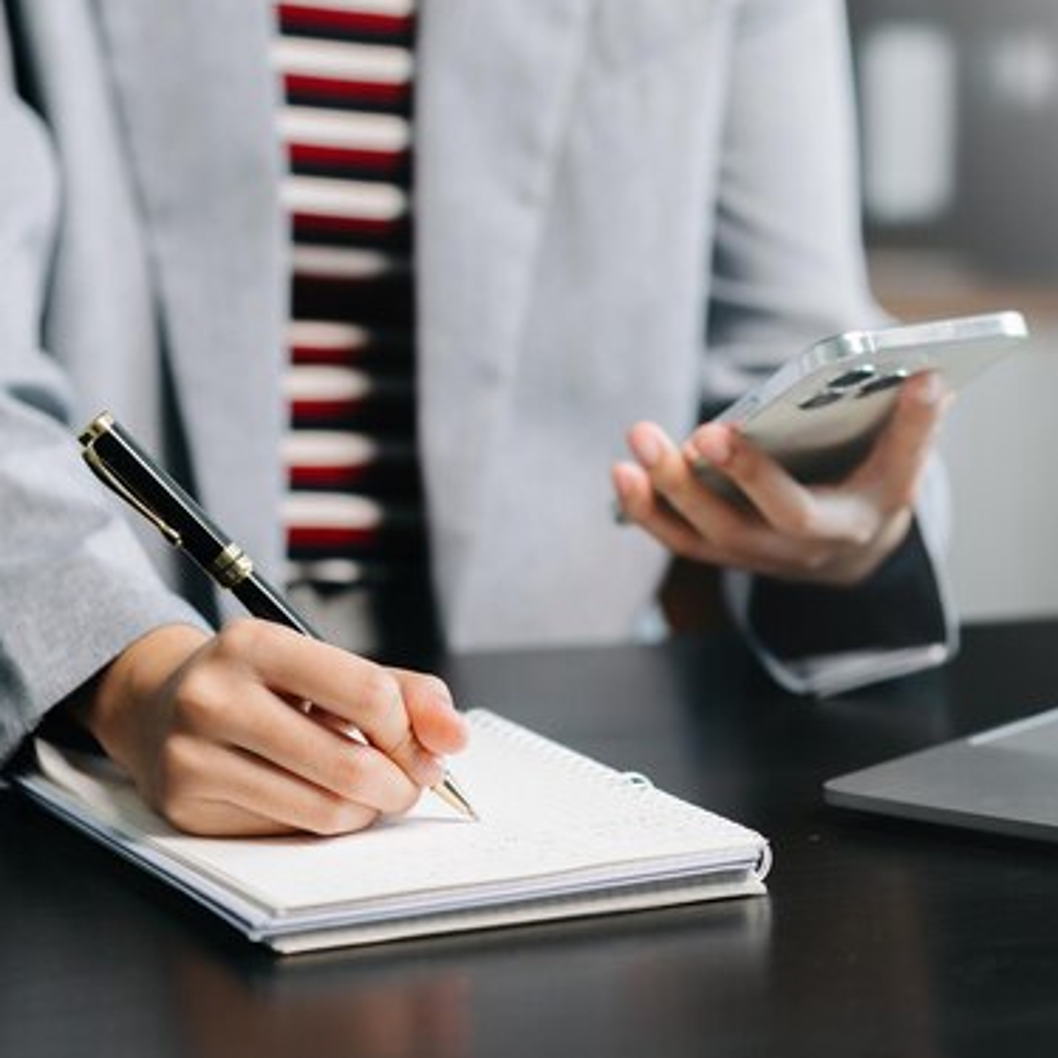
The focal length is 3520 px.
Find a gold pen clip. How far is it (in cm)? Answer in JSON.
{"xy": [117, 482], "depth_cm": 93.4}
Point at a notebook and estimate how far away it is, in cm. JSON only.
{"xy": [431, 847], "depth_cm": 87.0}
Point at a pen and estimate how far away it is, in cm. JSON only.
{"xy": [199, 538], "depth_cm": 93.4}
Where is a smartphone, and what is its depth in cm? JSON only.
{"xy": [858, 391], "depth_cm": 105.0}
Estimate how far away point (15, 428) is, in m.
1.083
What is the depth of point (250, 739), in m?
0.880
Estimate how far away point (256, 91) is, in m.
1.280
